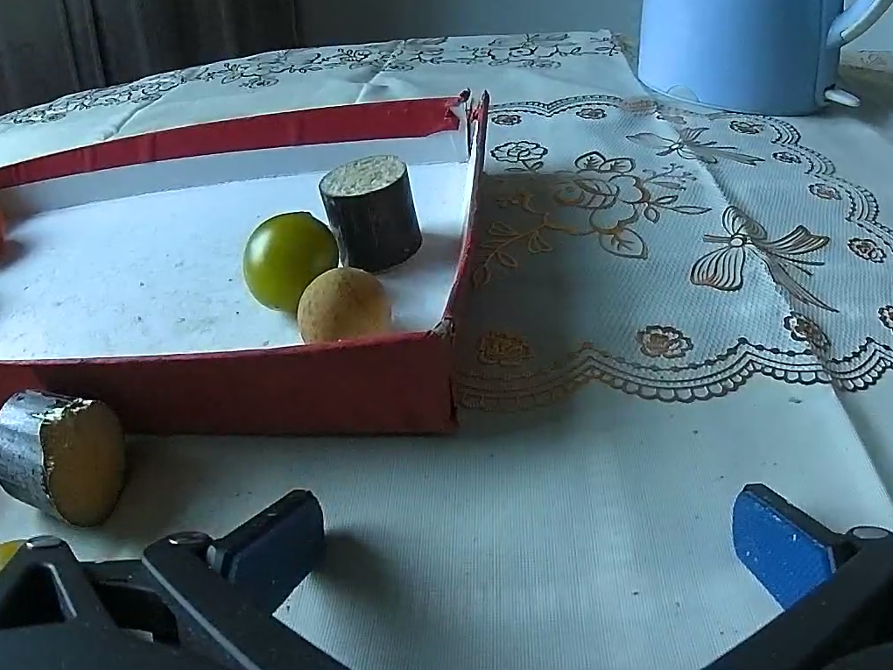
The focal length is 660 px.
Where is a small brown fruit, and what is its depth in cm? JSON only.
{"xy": [342, 305], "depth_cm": 18.9}
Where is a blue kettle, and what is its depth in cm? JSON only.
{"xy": [746, 28], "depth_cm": 38.2}
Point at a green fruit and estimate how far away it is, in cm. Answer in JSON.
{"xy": [289, 249], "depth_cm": 21.0}
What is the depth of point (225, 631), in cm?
6.5
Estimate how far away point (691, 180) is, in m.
0.30
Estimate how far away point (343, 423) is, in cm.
17.2
